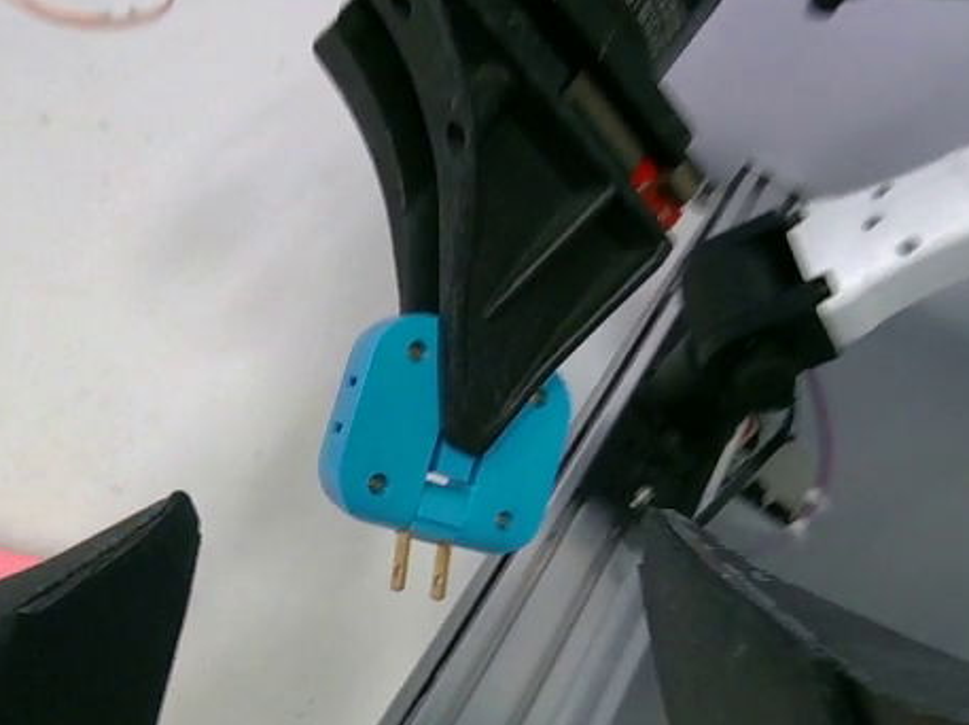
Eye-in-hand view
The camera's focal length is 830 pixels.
Distance, please: fingertips to the plug at 380,427. Give it in cm.
Estimated at 6.7 centimeters.
